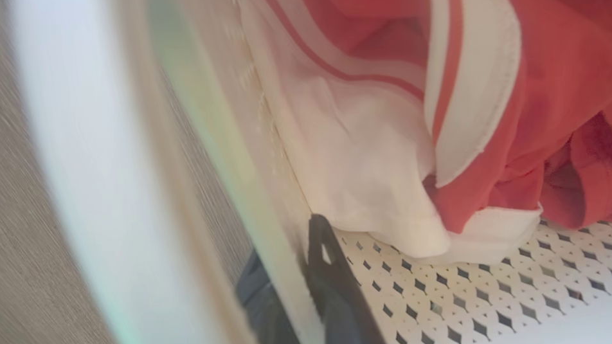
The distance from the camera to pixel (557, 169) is 5.8 inches.
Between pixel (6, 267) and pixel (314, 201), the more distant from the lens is pixel (6, 267).
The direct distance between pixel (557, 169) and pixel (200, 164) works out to 11.3 inches.
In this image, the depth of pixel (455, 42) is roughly 3.3 inches.
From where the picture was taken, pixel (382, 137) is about 5.3 inches away.
